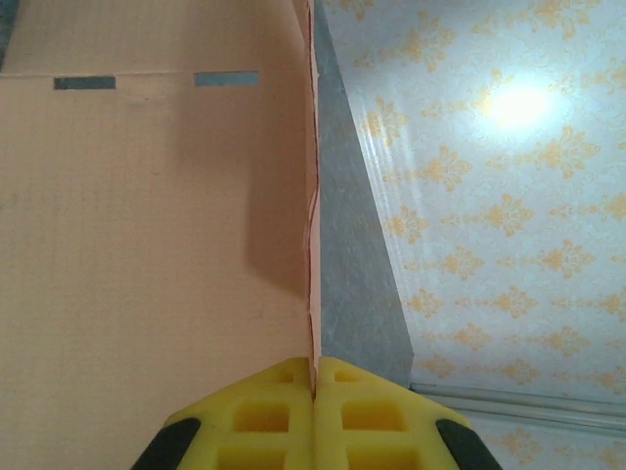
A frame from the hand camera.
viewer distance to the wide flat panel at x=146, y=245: 11.7 centimeters
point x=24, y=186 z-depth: 11.5 centimeters
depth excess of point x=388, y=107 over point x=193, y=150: 31.9 centimeters
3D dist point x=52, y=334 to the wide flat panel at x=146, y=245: 3.7 centimeters
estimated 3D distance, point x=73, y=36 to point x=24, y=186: 5.1 centimeters
